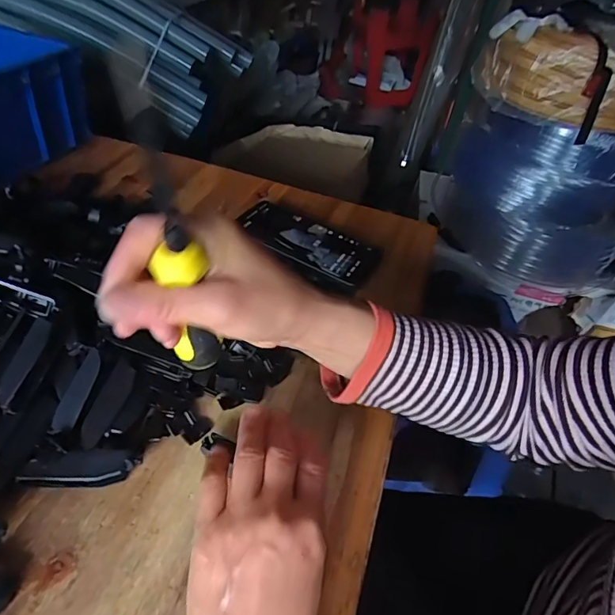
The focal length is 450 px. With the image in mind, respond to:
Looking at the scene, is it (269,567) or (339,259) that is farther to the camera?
(339,259)

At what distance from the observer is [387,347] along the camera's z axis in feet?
0.941

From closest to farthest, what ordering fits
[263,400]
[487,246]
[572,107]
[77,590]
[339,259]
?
[77,590]
[263,400]
[339,259]
[572,107]
[487,246]

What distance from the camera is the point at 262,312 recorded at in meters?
0.234

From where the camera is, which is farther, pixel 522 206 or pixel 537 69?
pixel 522 206

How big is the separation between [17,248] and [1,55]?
480mm

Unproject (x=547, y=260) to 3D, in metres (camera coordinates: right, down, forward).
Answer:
(0.467, -0.092, 0.886)

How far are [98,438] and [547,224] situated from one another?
0.845m

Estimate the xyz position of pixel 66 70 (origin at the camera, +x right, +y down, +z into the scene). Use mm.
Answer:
(-314, -308, 565)

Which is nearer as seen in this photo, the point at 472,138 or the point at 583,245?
the point at 583,245

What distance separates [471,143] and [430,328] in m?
0.810

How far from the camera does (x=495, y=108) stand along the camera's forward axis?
83.2 centimetres

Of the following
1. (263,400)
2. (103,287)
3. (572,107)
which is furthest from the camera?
(572,107)

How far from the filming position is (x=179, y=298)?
21.9cm

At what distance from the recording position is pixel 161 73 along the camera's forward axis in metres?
0.818

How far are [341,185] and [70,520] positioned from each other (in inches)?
39.56

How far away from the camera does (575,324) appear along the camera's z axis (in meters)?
1.045

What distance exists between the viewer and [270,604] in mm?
211

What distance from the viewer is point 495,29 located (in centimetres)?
75.8

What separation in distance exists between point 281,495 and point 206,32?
0.924 meters

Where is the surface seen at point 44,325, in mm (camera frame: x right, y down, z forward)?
(-194, 13, 327)

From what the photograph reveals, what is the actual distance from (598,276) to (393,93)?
1.932m

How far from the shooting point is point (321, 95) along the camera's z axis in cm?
210.5
